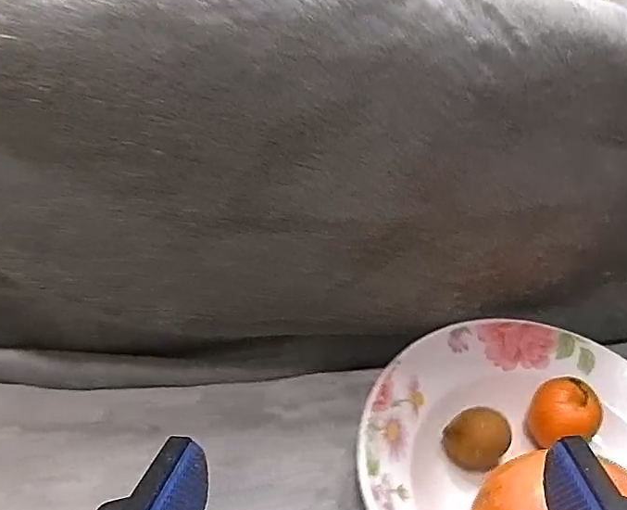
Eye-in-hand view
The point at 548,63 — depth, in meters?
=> 0.205m
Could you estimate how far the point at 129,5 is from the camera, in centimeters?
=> 16.4cm
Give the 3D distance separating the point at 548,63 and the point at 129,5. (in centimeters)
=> 15.8cm
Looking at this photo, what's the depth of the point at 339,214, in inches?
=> 8.6in
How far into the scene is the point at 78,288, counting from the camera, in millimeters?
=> 223mm
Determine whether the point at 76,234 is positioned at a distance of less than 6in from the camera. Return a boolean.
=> false
